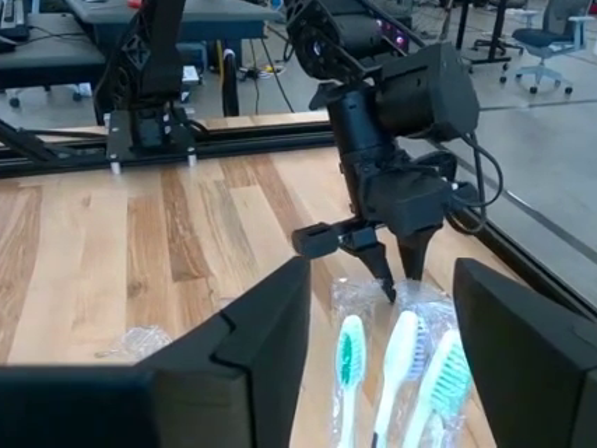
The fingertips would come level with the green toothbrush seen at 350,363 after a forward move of 0.067 metres.
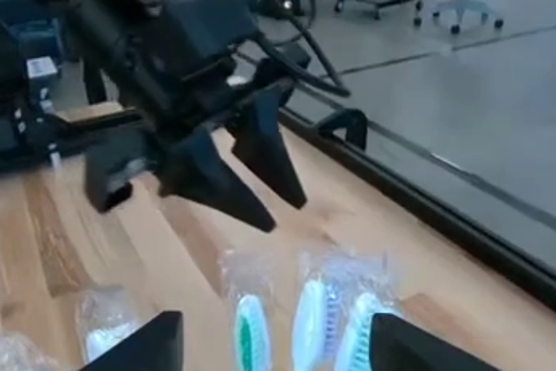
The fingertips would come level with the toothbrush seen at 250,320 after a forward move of 0.079 metres.
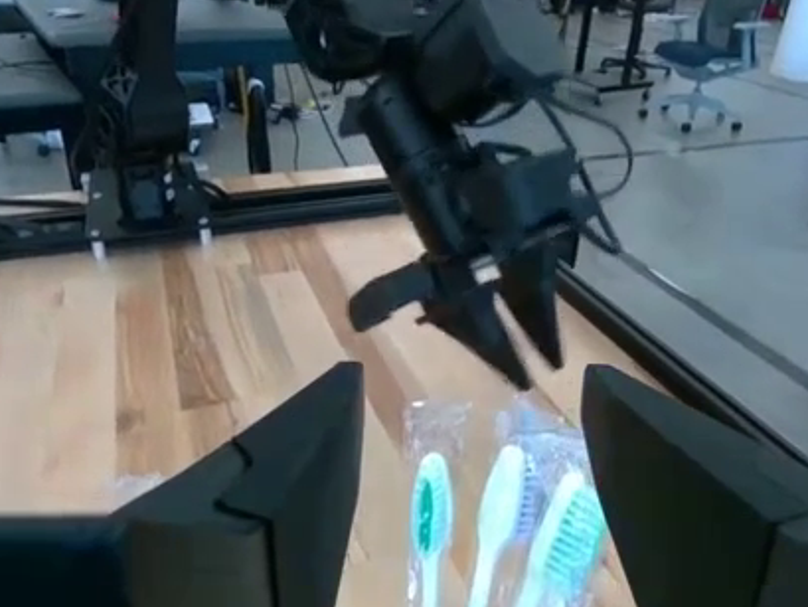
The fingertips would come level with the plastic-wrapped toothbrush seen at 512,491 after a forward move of 0.068 metres.
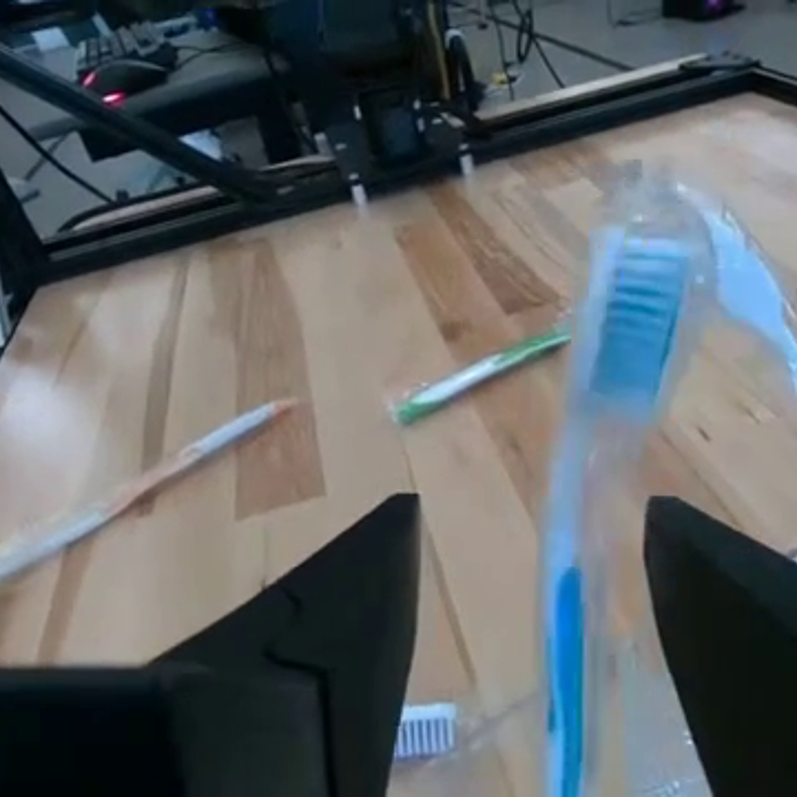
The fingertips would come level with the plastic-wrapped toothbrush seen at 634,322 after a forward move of 0.012 metres.
